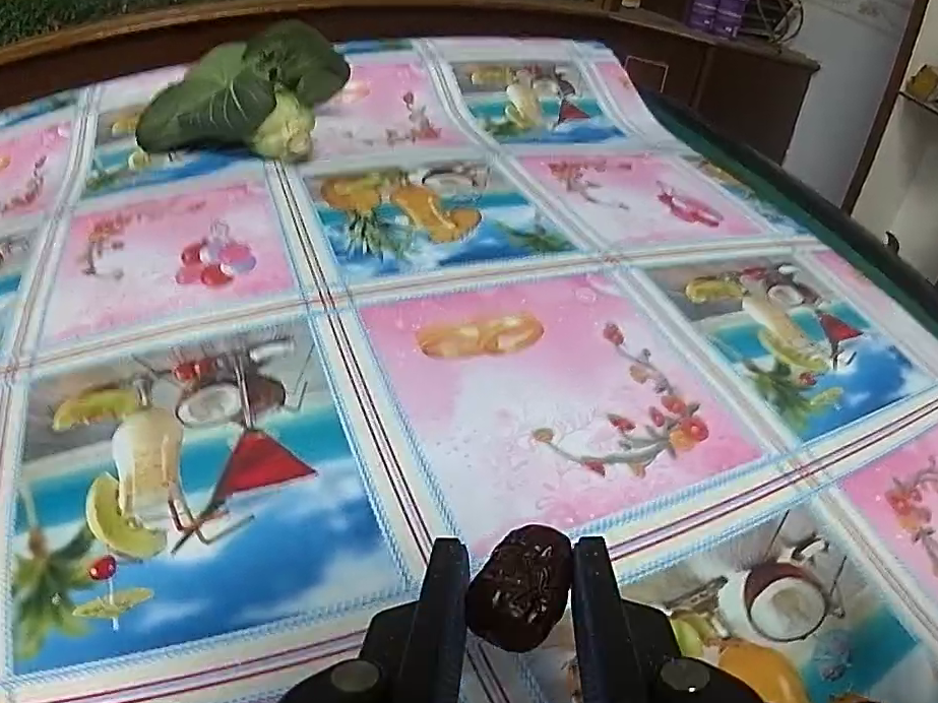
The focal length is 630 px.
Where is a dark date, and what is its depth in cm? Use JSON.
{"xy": [516, 597], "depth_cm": 11.5}
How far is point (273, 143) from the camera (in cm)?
33.3
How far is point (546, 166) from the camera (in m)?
0.388
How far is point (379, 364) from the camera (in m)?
0.225
